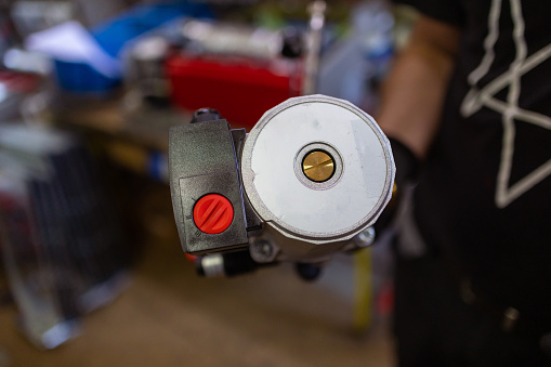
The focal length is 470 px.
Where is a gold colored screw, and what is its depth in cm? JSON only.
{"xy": [318, 166], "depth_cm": 28.7}
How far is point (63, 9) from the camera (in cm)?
71.8
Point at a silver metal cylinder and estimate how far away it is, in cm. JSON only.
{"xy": [317, 170], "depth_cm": 28.6}
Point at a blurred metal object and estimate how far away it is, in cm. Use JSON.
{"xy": [232, 39], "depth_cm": 81.4}
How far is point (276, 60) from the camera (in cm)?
75.2
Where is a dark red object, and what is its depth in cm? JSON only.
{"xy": [233, 86], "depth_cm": 74.5}
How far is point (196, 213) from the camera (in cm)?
28.5
